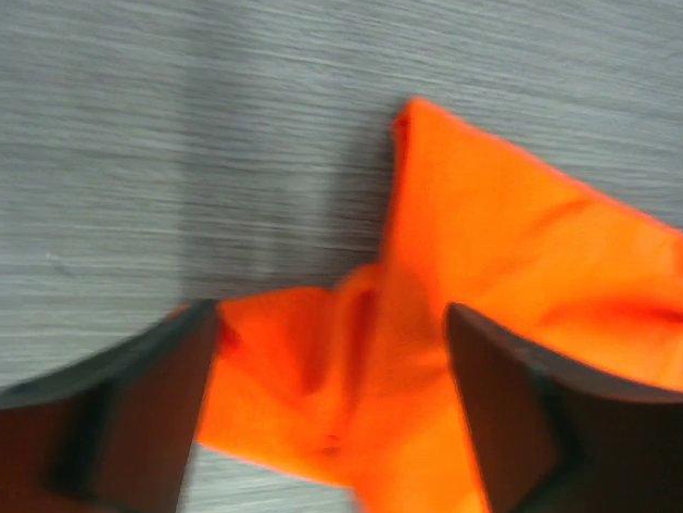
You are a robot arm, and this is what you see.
1. Which sits closer to the camera, the point at (576, 225) or the point at (238, 122), in this frame?
(A) the point at (238, 122) (B) the point at (576, 225)
(A) the point at (238, 122)
2. Find the distance between the point at (111, 254) and the camera.
(A) 156 mm (B) 73 mm
(A) 156 mm
3. Taking depth into account, what's the distance between the point at (576, 225) and the point at (204, 375)?
(A) 172 mm (B) 79 mm
(A) 172 mm
4. Is the point at (46, 182) at less than 70 mm from the camera?
(A) No (B) Yes
(A) No
5. Guess how far the point at (87, 459) is from the lens.
(A) 48 mm (B) 75 mm
(B) 75 mm
6. Is the point at (204, 375) more distant from the camera than 100 mm?
(A) Yes (B) No
(A) Yes
7. What's the distance between the point at (503, 479) and the point at (87, 459)?
(A) 26 mm (B) 49 mm (C) 179 mm (D) 94 mm
(D) 94 mm
